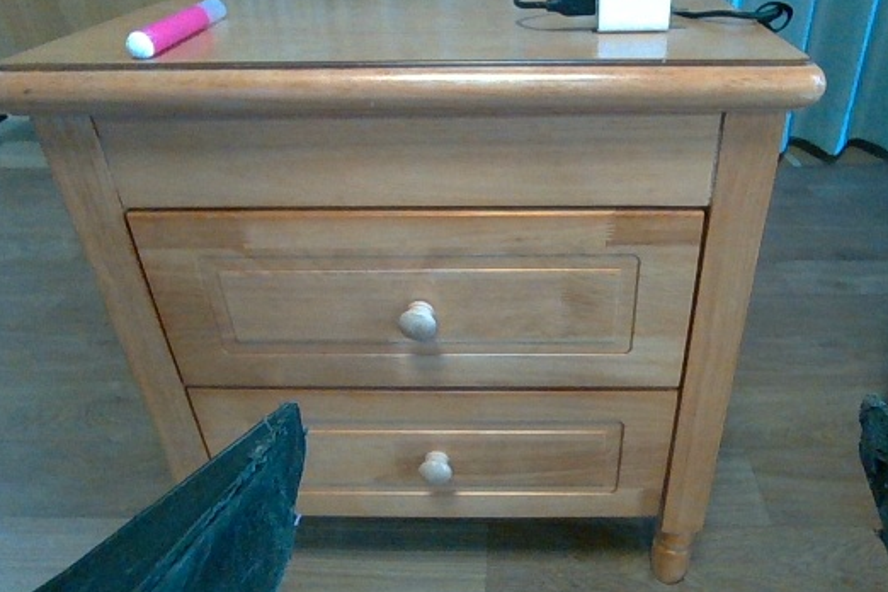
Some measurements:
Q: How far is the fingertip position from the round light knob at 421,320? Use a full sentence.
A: The round light knob at 421,320 is located 355 mm from the end effector's fingertips.
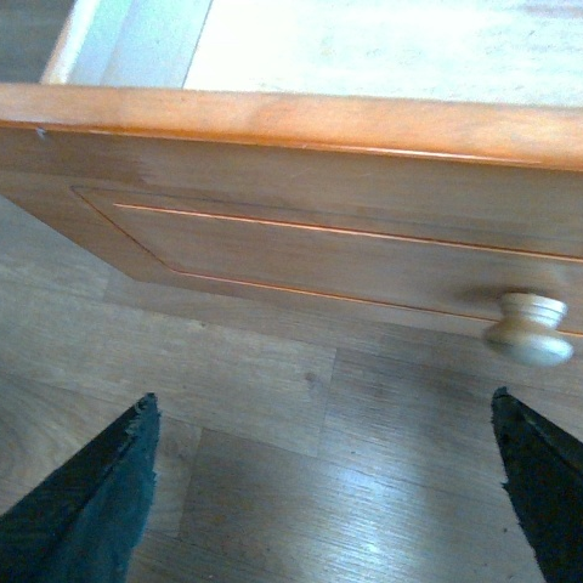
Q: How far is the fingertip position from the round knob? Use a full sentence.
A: The round knob is located 80 mm from the end effector's fingertips.
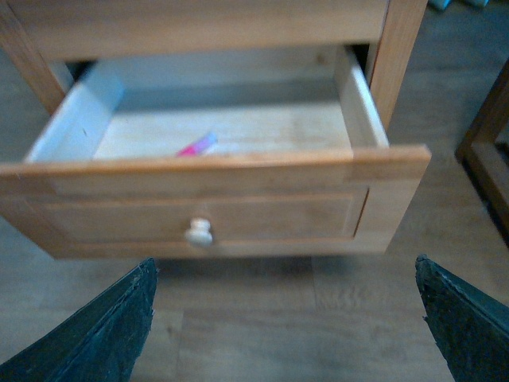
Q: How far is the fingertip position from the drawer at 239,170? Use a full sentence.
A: The drawer is located 158 mm from the end effector's fingertips.
